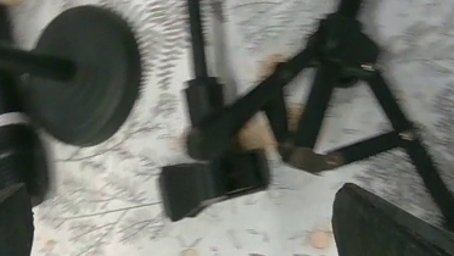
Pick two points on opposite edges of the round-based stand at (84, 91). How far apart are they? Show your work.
Physical span ≈ 10.5 cm
Opposite edges: (84, 6), (84, 145)
Apparent span = 145 - 6 = 139 px
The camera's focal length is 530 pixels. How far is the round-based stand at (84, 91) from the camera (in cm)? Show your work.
Depth = focal length · physical span / apparent span = 530 · 10.5 / 139 = 40.0 cm
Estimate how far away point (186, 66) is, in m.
0.365
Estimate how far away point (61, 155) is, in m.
0.420
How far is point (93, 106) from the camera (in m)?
0.385
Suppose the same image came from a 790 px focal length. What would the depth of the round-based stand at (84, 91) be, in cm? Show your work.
Depth = focal length · physical span / apparent span = 790 · 10.5 / 139 = 59.7 cm
